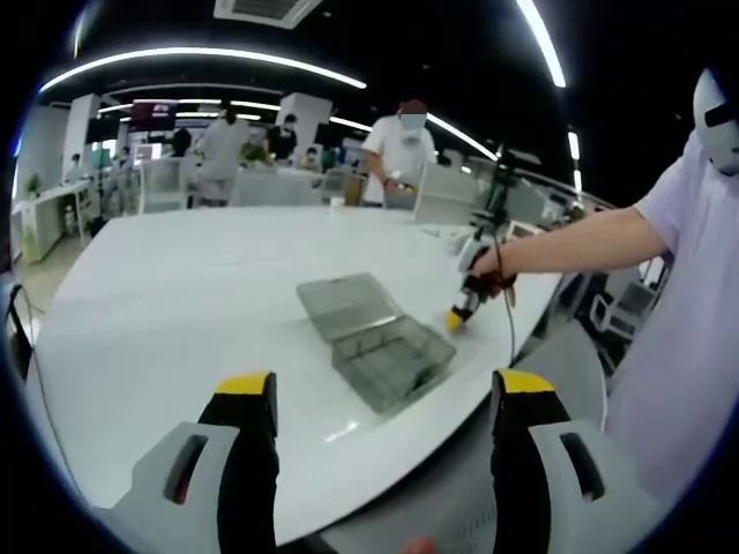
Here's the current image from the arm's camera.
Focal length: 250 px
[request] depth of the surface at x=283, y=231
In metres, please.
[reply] 0.841 m
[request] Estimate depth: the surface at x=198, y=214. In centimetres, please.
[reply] 84.1 cm
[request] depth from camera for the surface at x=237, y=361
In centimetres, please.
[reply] 29.6 cm
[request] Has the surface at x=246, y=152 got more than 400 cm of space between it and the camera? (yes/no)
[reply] no
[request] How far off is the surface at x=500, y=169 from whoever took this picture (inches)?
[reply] 79.0 in
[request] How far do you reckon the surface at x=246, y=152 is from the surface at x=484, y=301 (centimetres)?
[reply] 340.5 cm
